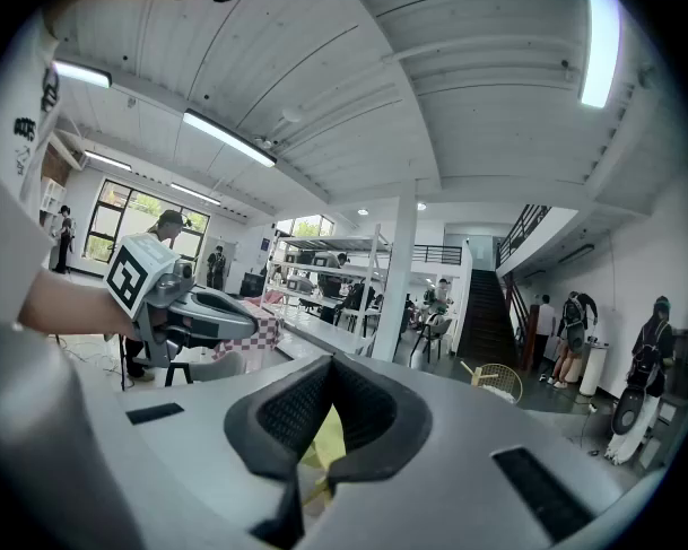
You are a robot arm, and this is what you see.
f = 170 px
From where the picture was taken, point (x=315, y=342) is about 272.2 cm away.
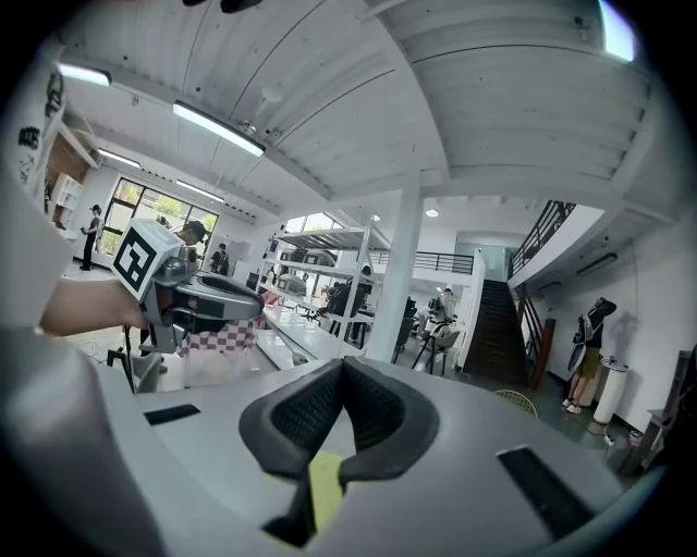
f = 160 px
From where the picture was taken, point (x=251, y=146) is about 132.0 cm away.
